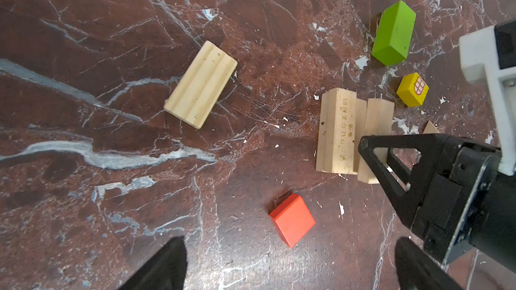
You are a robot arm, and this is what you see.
camera-to-red cube located at column 291, row 217 distance	208 mm
which nearer the plain plank located at column 380, row 107 vs the yellow cube located at column 412, row 89	the plain plank
width of the red cube located at column 291, row 217	32 mm
the yellow cube located at column 412, row 89 width (real)	35 mm
distance from the plain plank located at column 380, row 107 to the red cube located at column 291, row 217	131 mm
